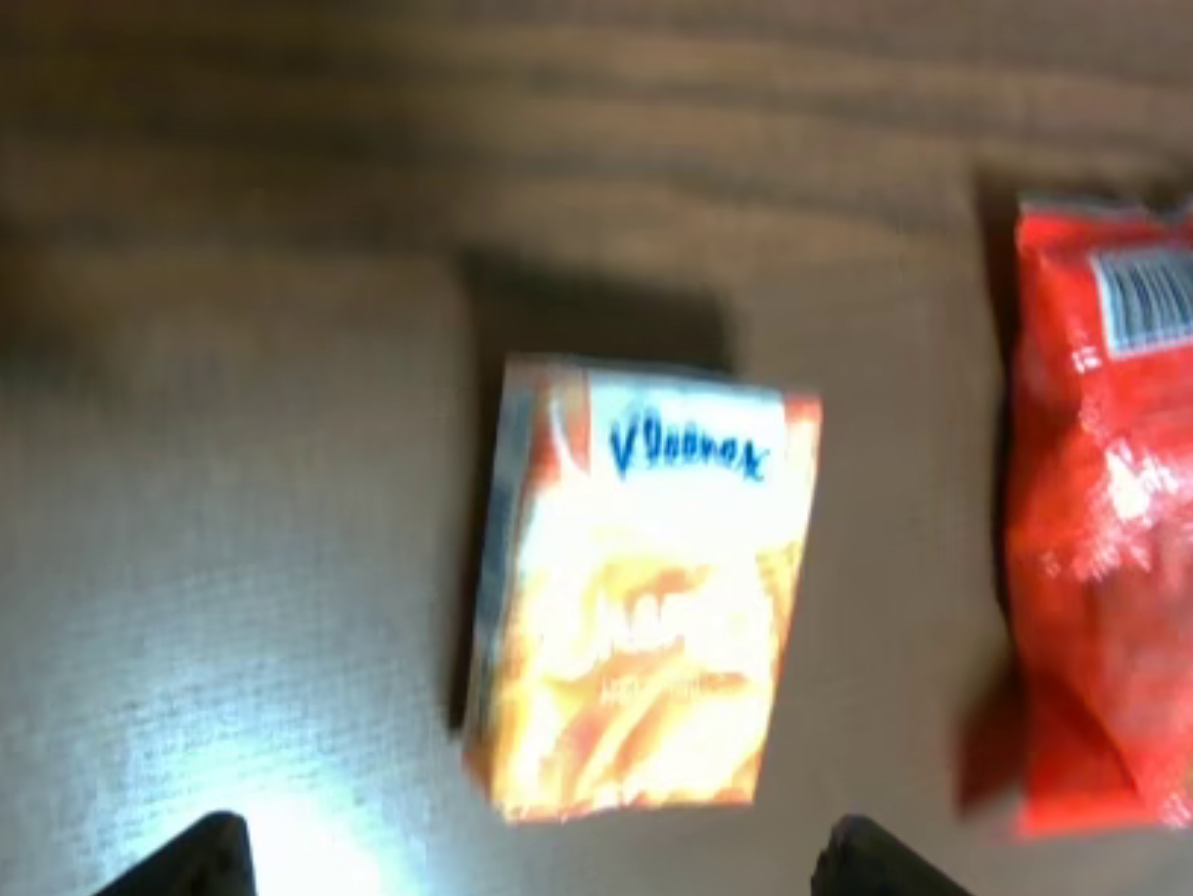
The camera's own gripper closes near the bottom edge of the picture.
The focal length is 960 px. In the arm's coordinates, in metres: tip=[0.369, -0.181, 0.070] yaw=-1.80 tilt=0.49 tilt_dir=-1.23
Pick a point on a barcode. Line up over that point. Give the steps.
Barcode: pixel (1182, 295)
Going straight down, the gripper lands at: (335, 639)
Gap right in the image: about 0.164 m
Gap up in the image: about 0.062 m
Image right, in the arm's axes = (cos(yaw), sin(yaw)) = (cos(-1.80), sin(-1.80)) = (-0.227, -0.974)
Image up, in the arm's axes = (-sin(yaw), cos(yaw)) = (0.974, -0.227)
Move = gap right * image right + gap up * image up = 0.164 * (-0.227, -0.974) + 0.062 * (0.974, -0.227) = (0.023, -0.174) m
Target = tip + move = (0.369, -0.181) + (0.023, -0.174) = (0.392, -0.355) m
Distance to move = sqrt(0.023^2 + (-0.174)^2) = 0.176 m
Lined up already (within 0.02 m)? 0.176 >= 0.02, so no
